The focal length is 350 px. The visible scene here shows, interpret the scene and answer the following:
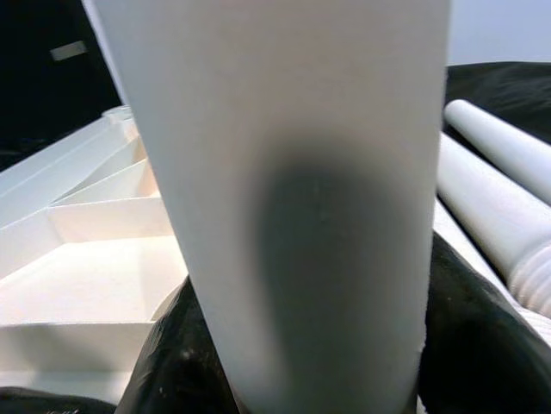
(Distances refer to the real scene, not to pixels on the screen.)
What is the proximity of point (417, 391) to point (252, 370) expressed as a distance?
3.0cm

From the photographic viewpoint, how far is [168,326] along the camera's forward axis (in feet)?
0.198

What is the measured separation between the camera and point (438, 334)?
59mm

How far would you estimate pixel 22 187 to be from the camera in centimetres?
33.1

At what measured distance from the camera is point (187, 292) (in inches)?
2.60

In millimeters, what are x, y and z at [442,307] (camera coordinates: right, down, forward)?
(28, 18, 59)

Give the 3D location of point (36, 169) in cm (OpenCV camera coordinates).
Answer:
(-24.7, -3.4, 36.0)

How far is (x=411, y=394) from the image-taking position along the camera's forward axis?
6.2cm

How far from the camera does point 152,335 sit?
6.1cm

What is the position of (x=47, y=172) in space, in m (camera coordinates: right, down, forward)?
(-0.238, -0.032, 0.363)

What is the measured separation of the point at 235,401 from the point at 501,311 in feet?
0.158

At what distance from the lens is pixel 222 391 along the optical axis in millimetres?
59

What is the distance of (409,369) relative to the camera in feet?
0.195

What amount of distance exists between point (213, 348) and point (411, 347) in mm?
33

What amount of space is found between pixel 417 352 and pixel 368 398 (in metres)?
0.011

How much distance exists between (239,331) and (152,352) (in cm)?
1.5

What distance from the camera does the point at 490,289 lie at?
0.203ft
